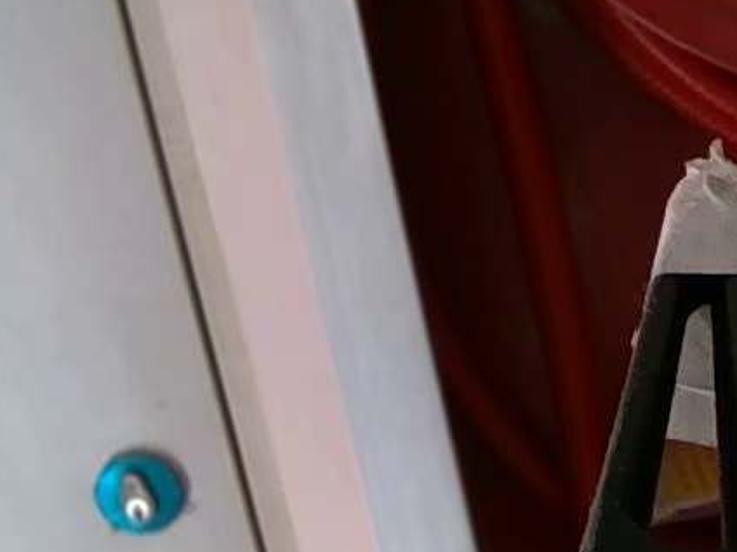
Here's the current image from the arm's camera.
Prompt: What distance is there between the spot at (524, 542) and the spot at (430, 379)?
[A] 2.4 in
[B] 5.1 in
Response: [B] 5.1 in

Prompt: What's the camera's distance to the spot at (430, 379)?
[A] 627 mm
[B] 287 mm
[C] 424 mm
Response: [C] 424 mm

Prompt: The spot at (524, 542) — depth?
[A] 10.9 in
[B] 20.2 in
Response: [B] 20.2 in

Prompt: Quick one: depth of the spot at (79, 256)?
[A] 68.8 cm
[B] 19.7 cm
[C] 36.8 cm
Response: [A] 68.8 cm

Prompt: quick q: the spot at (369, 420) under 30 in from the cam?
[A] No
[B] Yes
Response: [B] Yes

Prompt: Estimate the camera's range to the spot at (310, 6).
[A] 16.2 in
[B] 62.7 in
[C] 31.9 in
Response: [A] 16.2 in

